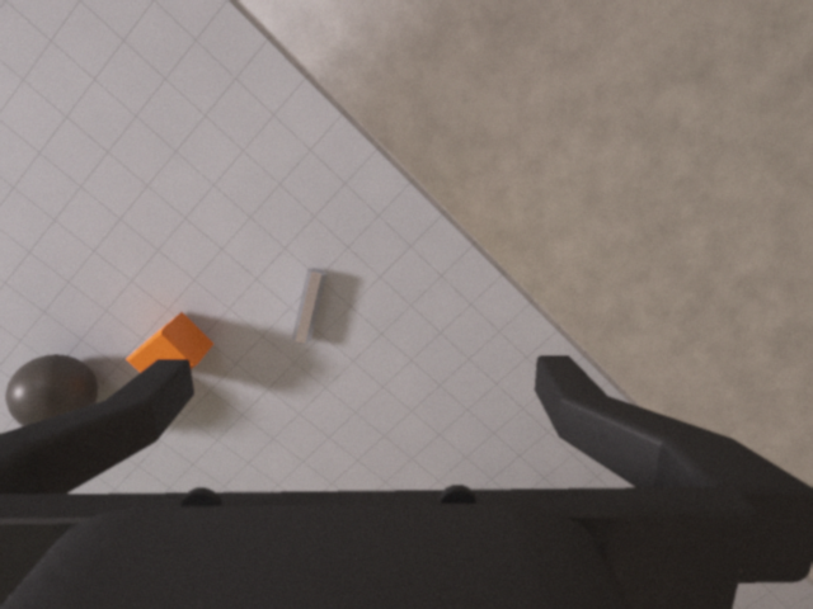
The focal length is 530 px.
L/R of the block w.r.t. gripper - Left.
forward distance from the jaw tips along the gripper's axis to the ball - 0.07 meters.
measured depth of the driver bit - 0.23 meters.
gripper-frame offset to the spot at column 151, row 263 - 0.10 meters left, 0.00 meters up, 0.10 meters forward.
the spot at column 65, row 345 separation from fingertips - 0.18 meters.
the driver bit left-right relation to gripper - Left.
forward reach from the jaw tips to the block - 0.08 meters.
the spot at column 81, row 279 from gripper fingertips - 0.16 meters.
